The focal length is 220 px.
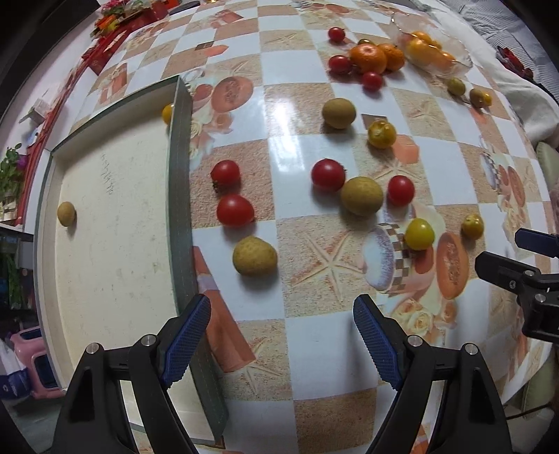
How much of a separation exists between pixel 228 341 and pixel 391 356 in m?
0.107

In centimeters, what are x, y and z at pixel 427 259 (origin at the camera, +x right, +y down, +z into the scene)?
(10.8, 1.6, 13.3)

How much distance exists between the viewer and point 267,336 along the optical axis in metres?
0.132

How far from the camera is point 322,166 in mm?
128

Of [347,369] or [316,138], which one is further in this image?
[316,138]

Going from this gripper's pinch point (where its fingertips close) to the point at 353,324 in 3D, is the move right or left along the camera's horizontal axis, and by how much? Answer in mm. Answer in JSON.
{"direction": "right", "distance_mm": 48}

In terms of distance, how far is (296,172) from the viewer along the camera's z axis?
5.82 inches

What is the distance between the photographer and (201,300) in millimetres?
98

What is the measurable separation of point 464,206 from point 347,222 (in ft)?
0.385

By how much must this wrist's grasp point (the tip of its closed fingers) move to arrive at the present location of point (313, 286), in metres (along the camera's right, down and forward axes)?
(0.021, -0.004, 0.005)

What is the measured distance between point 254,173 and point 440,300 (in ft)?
0.561

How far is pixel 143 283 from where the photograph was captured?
5.40 inches

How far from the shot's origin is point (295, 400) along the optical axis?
4.85 inches

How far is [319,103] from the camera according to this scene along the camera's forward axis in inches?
6.20

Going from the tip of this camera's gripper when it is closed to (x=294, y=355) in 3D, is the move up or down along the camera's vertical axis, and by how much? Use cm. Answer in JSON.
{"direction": "down", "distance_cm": 4.4}

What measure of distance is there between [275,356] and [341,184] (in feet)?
0.395

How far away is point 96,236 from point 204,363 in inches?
5.84

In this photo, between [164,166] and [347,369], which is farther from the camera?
[164,166]

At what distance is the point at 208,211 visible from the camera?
0.147 meters

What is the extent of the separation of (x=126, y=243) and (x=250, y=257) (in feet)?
0.361

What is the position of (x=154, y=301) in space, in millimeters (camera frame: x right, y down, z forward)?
(-95, 47, 135)

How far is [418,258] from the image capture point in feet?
0.439

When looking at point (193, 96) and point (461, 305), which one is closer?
point (461, 305)

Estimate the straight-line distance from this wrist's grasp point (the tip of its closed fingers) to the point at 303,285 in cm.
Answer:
1.6

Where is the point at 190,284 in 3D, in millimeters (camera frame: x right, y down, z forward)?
(-58, 30, 127)
